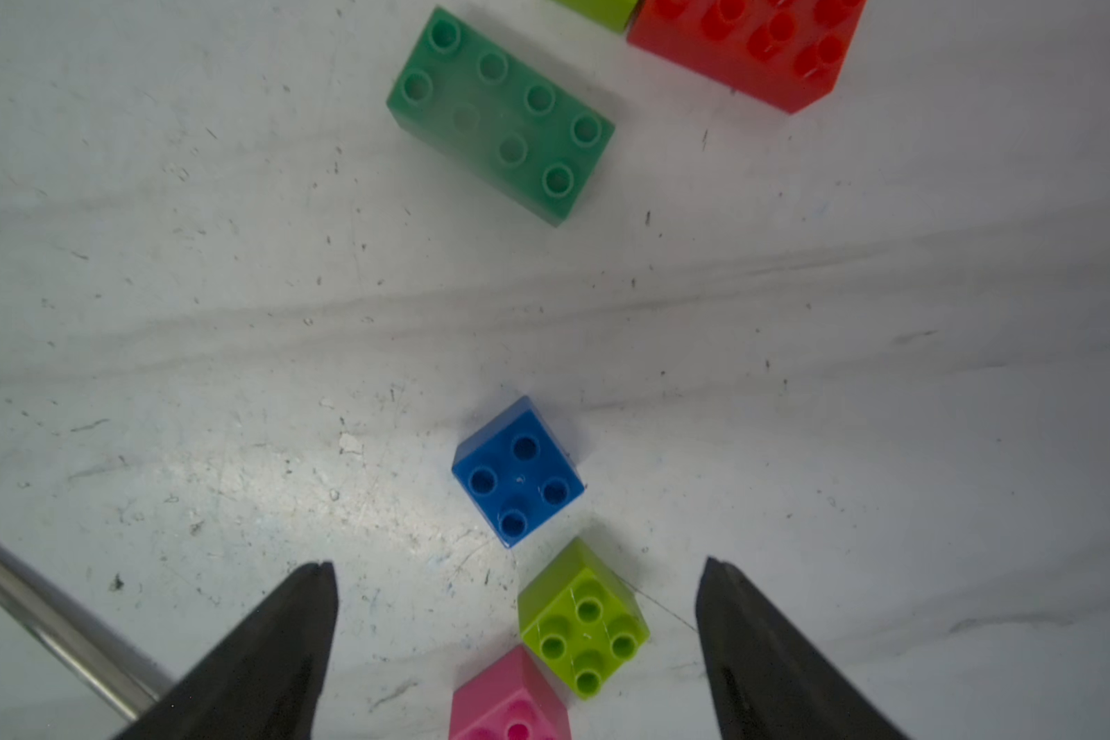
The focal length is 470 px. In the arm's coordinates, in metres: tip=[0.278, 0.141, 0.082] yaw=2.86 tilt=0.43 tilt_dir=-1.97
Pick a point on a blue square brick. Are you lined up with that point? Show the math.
Blue square brick: pixel (518, 474)
Going straight down, the gripper lands at: (510, 485)
Gap right in the image ≈ 0.002 m
Gap up in the image ≈ 0.003 m
Image right, in the arm's axes = (cos(yaw), sin(yaw)) = (cos(2.86), sin(2.86)) = (-0.961, 0.278)
Image up, in the arm's axes = (-sin(yaw), cos(yaw)) = (-0.278, -0.961)
Move = gap right * image right + gap up * image up = 0.002 * (-0.961, 0.278) + 0.003 * (-0.278, -0.961) = (-0.003, -0.002) m
Goal = tip + move = (0.278, 0.141) + (-0.003, -0.002) = (0.275, 0.139) m
Distance to move = sqrt((-0.003)^2 + (-0.002)^2) = 0.004 m
Lined up (within 0.02 m)? 0.004 < 0.02, so yes
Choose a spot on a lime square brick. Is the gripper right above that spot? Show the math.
Lime square brick: pixel (581, 620)
Going straight down, the gripper lands at: (510, 485)
Gap right in the image ≈ 0.024 m
Gap up in the image ≈ -0.042 m
Image right, in the arm's axes = (cos(yaw), sin(yaw)) = (cos(2.86), sin(2.86)) = (-0.961, 0.278)
Image up, in the arm's axes = (-sin(yaw), cos(yaw)) = (-0.278, -0.961)
Move = gap right * image right + gap up * image up = 0.024 * (-0.961, 0.278) + (-0.042) * (-0.278, -0.961) = (-0.011, 0.047) m
Goal = tip + move = (0.278, 0.141) + (-0.011, 0.047) = (0.267, 0.188) m
Distance to move = sqrt((-0.011)^2 + 0.047^2) = 0.048 m
Lined up (within 0.02 m)? 0.048 >= 0.02, so no
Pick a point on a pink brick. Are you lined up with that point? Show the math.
Pink brick: pixel (508, 700)
Going straight down, the gripper lands at: (510, 485)
Gap right in the image ≈ 0.000 m
Gap up in the image ≈ -0.071 m
Image right, in the arm's axes = (cos(yaw), sin(yaw)) = (cos(2.86), sin(2.86)) = (-0.961, 0.278)
Image up, in the arm's axes = (-sin(yaw), cos(yaw)) = (-0.278, -0.961)
Move = gap right * image right + gap up * image up = 0.000 * (-0.961, 0.278) + (-0.071) * (-0.278, -0.961) = (0.020, 0.068) m
Goal = tip + move = (0.278, 0.141) + (0.020, 0.068) = (0.298, 0.209) m
Distance to move = sqrt(0.020^2 + 0.068^2) = 0.071 m
Lined up (within 0.02 m)? 0.071 >= 0.02, so no
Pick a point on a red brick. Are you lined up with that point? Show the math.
Red brick: pixel (750, 10)
Going straight down, the gripper lands at: (510, 485)
Gap right in the image ≈ 0.073 m
Gap up in the image ≈ 0.138 m
Image right, in the arm's axes = (cos(yaw), sin(yaw)) = (cos(2.86), sin(2.86)) = (-0.961, 0.278)
Image up, in the arm's axes = (-sin(yaw), cos(yaw)) = (-0.278, -0.961)
Move = gap right * image right + gap up * image up = 0.073 * (-0.961, 0.278) + 0.138 * (-0.278, -0.961) = (-0.109, -0.112) m
Goal = tip + move = (0.278, 0.141) + (-0.109, -0.112) = (0.169, 0.029) m
Distance to move = sqrt((-0.109)^2 + (-0.112)^2) = 0.156 m
Lined up (within 0.02 m)? 0.156 >= 0.02, so no
